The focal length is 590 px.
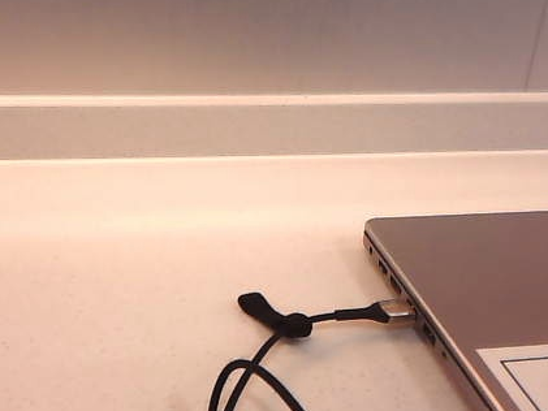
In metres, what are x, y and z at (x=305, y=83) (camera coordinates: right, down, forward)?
(0.027, -0.107, 0.522)

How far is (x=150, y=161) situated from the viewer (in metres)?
0.507

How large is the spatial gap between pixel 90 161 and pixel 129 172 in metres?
0.042

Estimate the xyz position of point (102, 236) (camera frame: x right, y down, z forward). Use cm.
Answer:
(-11.4, 2.0, 38.6)

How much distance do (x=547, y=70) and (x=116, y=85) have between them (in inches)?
15.27

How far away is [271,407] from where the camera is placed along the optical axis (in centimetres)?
25.8

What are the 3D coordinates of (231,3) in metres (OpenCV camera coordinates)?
(-0.035, -0.164, 0.479)

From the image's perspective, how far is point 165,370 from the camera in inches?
10.82

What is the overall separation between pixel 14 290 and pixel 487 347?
24.7 cm

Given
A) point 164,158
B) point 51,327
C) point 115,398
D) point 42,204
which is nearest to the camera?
point 115,398

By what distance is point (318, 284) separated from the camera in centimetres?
34.9

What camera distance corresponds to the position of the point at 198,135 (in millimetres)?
509

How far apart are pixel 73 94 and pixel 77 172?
67 mm

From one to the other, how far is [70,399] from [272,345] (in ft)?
0.322

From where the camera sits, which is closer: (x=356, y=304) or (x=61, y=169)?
(x=356, y=304)

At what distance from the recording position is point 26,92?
1.576ft

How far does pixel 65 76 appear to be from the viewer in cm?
48.0

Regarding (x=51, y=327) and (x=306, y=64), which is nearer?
(x=51, y=327)

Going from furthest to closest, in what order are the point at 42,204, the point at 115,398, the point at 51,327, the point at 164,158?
the point at 164,158
the point at 42,204
the point at 51,327
the point at 115,398

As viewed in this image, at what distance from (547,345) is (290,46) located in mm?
322

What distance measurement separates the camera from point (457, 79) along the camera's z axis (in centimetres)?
54.7

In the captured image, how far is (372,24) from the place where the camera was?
509 millimetres

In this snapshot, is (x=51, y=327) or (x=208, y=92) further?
(x=208, y=92)
